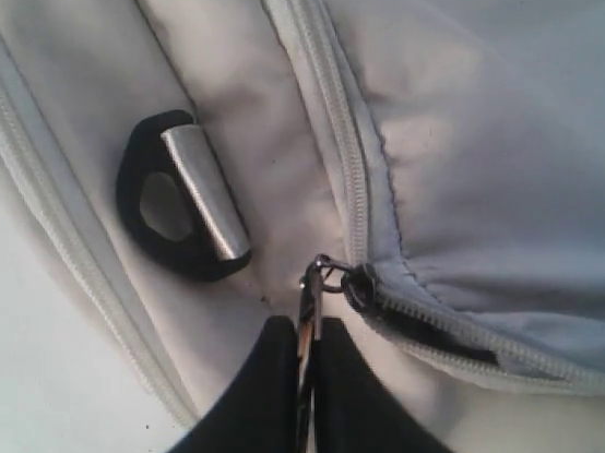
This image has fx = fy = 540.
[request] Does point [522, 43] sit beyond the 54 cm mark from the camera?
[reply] nope
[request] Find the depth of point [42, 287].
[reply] 34.5 cm
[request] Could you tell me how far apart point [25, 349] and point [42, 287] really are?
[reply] 4.3 cm
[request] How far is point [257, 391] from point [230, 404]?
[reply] 0.5 cm
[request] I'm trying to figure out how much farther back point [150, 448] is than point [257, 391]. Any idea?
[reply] 27.2 cm
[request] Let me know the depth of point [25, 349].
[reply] 35.1 cm
